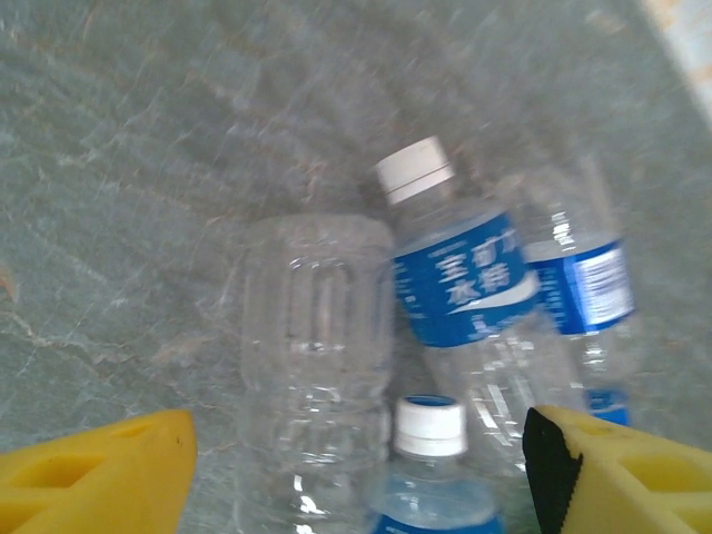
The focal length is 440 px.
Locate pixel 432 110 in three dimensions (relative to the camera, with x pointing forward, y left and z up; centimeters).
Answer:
(25.0, -4.7, 9.0)

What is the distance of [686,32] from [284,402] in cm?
42.4

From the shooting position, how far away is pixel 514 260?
18.7 cm

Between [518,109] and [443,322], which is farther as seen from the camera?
[518,109]

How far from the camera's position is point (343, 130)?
229 mm

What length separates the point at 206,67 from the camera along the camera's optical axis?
0.671 ft

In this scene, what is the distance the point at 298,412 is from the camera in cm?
17.6

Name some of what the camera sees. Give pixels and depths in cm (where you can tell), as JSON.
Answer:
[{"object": "bare clear bottle", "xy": [317, 356]}, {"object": "blue-labelled bottle", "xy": [456, 284], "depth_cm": 18.1}]

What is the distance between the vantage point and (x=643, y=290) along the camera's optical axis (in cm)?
31.1

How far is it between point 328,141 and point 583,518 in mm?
194

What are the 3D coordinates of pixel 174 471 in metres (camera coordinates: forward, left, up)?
(0.086, 0.035, -0.040)

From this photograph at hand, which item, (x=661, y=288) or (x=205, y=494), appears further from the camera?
(x=661, y=288)

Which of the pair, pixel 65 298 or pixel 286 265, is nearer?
pixel 286 265

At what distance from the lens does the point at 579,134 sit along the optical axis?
29.4cm

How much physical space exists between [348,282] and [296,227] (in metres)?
0.030

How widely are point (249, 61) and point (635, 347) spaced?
30.9 centimetres

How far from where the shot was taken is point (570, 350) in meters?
0.226

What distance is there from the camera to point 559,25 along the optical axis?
293mm
